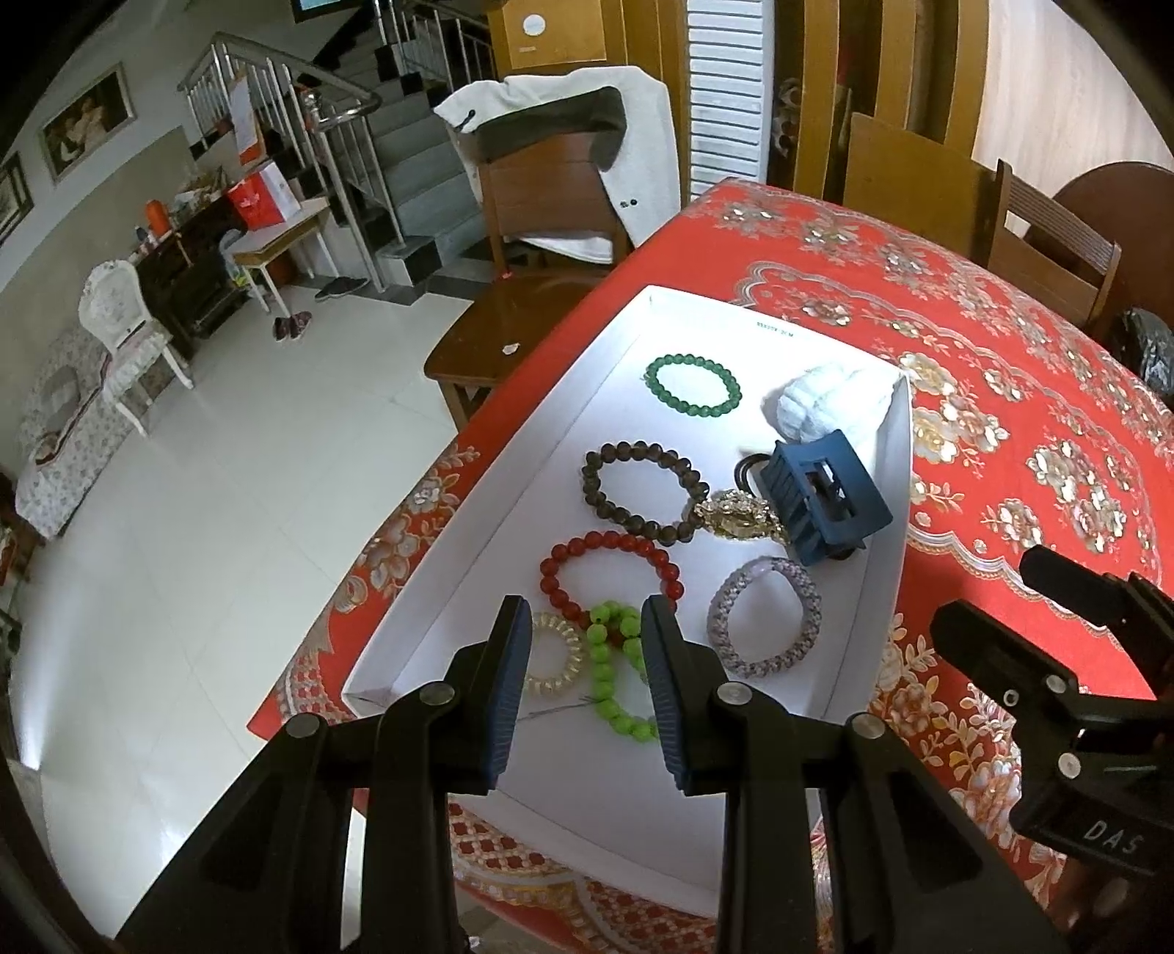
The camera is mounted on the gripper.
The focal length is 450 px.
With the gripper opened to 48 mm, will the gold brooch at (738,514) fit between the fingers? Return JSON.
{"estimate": true}
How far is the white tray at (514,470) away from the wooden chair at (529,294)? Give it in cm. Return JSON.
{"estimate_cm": 88.7}
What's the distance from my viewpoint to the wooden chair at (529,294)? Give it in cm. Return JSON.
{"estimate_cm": 100.2}
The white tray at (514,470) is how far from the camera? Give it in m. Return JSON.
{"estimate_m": 0.251}
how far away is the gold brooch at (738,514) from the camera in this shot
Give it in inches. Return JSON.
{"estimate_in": 8.9}
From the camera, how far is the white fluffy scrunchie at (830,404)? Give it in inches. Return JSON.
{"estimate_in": 9.3}
